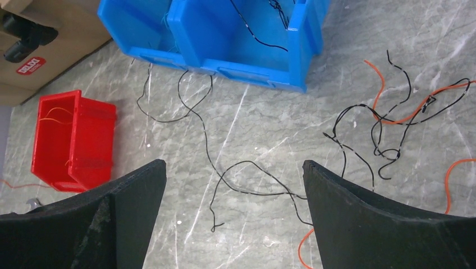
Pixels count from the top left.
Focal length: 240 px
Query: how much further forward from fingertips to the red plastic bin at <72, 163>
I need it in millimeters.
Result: 129
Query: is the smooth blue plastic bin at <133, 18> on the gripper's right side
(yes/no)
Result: No.
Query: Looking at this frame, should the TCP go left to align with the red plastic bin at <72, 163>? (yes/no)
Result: Yes.
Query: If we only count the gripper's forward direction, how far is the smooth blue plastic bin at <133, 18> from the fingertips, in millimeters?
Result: 308
